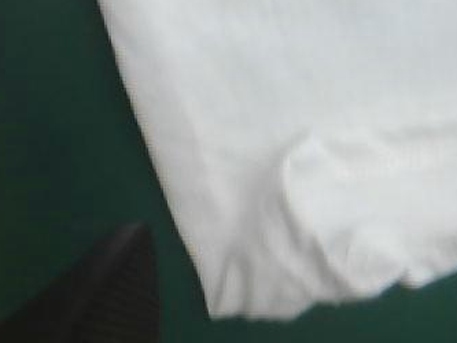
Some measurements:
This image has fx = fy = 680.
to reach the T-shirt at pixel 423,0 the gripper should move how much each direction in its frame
Move 3.9 cm to the right, 1.8 cm up and 12.8 cm forward.
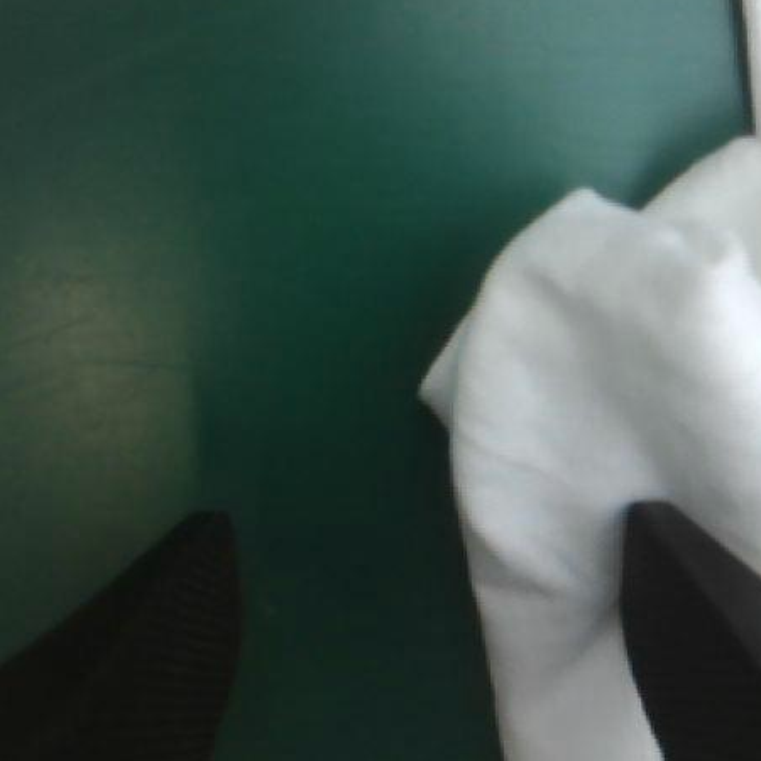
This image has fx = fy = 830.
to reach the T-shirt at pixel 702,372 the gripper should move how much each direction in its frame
Move 3.4 cm to the right, 3.1 cm up and 0.2 cm back.
